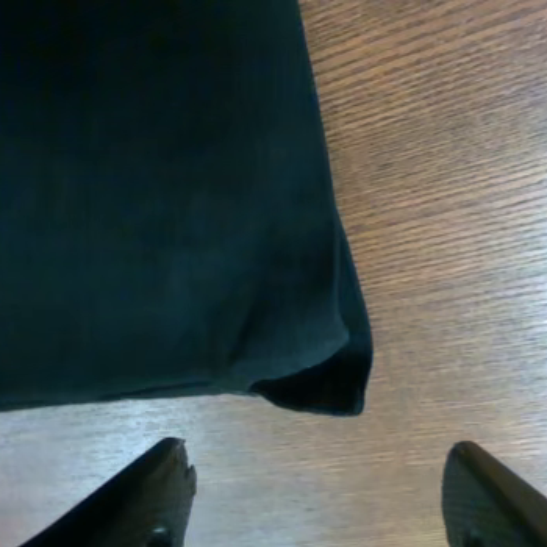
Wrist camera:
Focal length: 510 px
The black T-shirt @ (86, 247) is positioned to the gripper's left.
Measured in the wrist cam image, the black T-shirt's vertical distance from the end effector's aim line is 4 millimeters up.
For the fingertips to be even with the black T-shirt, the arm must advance 104 millimeters.
